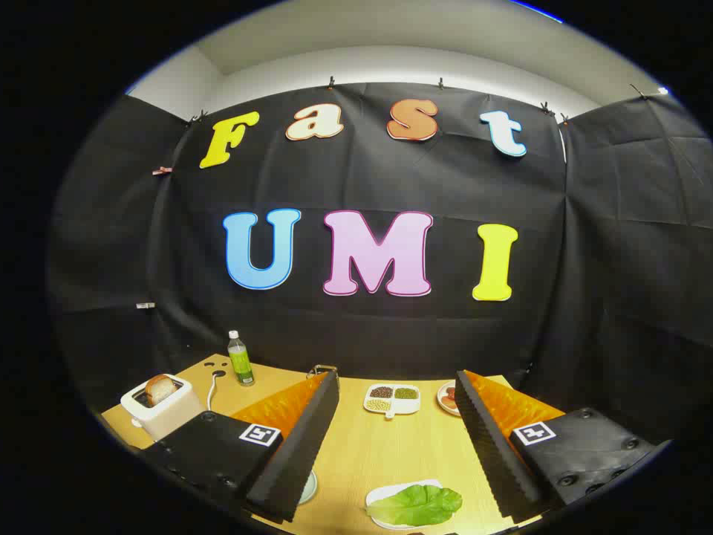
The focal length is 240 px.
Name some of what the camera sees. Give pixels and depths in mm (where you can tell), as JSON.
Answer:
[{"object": "white tray", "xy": [382, 494]}, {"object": "pale round plate", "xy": [308, 487]}, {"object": "divided white dish", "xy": [392, 399], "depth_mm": 576}, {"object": "wooden table", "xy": [395, 446], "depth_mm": 394}, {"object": "green leaf", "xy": [416, 505]}, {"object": "green bottle", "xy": [241, 360], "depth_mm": 659}]

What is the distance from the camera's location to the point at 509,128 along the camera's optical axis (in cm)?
73.9

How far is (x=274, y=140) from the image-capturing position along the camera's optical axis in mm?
857

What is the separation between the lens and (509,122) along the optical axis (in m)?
0.739

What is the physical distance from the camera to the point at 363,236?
791 millimetres

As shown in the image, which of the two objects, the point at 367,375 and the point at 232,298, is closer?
the point at 367,375

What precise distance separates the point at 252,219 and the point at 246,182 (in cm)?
19.5

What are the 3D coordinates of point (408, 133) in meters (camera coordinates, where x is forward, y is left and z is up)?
(0.796, -0.171, 0.600)

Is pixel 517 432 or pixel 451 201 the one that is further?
pixel 451 201

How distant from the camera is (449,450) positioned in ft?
1.145

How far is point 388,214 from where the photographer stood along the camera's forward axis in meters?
0.784

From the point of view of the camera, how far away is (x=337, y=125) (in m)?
0.827

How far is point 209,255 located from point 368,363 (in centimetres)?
79.5

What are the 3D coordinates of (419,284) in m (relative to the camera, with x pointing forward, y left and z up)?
(0.771, -0.203, -0.065)

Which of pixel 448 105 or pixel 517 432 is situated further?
pixel 448 105

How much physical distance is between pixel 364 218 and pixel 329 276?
24.8 centimetres

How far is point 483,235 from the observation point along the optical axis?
747 mm

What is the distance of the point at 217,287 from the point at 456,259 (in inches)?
36.44
